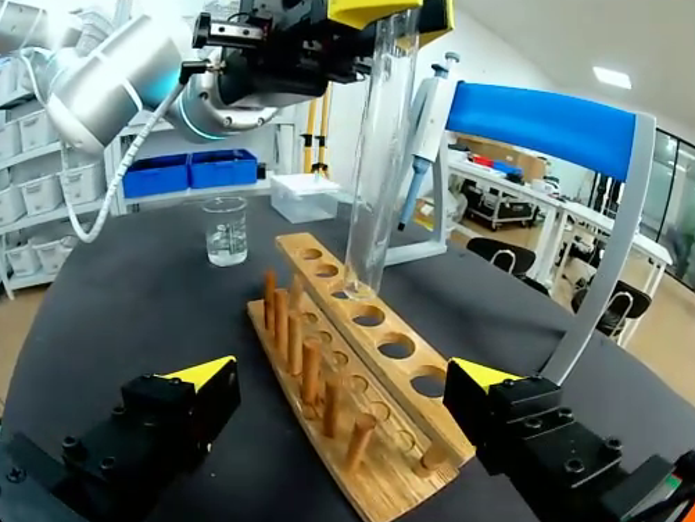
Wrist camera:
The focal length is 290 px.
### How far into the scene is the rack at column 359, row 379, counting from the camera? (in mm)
217 mm

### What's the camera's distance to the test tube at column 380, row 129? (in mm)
120 mm

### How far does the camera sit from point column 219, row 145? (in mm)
1988 mm

